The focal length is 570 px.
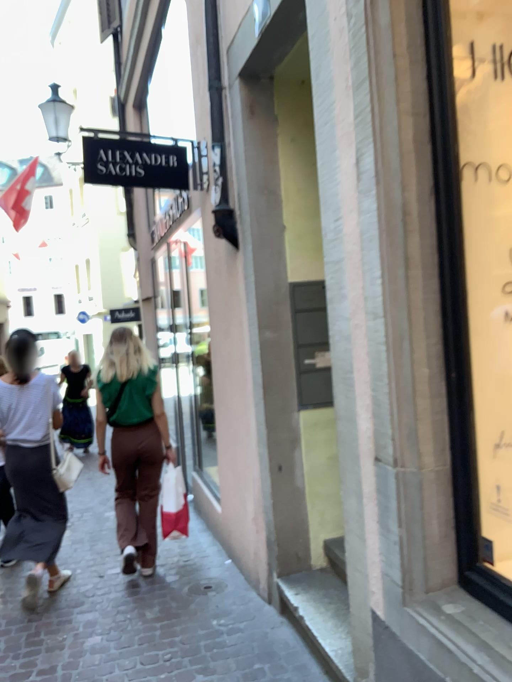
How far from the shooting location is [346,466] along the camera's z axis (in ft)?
6.50

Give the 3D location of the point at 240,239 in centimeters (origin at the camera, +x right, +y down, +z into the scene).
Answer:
(-9, -54, 309)

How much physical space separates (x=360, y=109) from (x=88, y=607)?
3.02 meters

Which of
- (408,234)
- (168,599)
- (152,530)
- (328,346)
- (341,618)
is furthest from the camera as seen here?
(152,530)

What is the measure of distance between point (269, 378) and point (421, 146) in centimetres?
161

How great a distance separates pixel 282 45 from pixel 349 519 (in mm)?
1920

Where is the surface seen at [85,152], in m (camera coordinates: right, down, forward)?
(-1.03, -1.12, 3.41)

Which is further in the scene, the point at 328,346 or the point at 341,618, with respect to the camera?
the point at 328,346

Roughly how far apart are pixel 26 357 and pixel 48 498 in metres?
0.88

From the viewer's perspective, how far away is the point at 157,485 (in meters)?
3.78

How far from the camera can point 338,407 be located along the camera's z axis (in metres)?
2.04

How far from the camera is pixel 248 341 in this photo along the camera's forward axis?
2.96 m

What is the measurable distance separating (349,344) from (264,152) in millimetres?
1459

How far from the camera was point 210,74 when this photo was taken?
318 centimetres

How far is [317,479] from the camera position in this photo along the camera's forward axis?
3.01m

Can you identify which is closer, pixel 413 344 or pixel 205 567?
pixel 413 344

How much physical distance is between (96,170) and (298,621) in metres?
2.72

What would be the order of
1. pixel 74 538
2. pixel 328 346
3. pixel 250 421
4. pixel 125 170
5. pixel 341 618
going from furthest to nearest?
pixel 74 538 > pixel 125 170 > pixel 250 421 > pixel 328 346 > pixel 341 618

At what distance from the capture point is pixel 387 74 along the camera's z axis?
5.13 feet

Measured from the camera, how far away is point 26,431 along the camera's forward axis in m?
3.46

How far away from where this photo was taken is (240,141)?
3037 mm

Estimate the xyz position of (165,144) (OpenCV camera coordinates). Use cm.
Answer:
(-59, -125, 367)

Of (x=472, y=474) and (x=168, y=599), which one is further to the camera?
(x=168, y=599)
